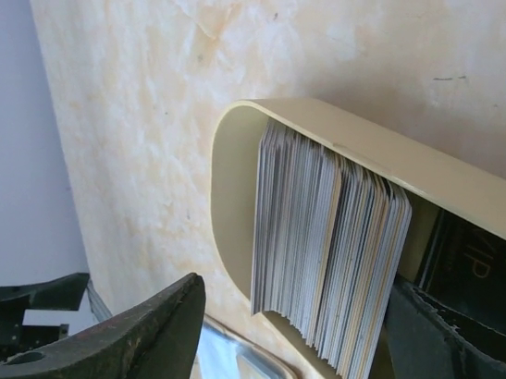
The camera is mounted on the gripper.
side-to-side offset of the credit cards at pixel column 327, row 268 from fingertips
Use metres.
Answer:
0.013 metres to the right
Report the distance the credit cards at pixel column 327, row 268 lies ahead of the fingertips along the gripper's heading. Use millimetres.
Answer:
8 millimetres
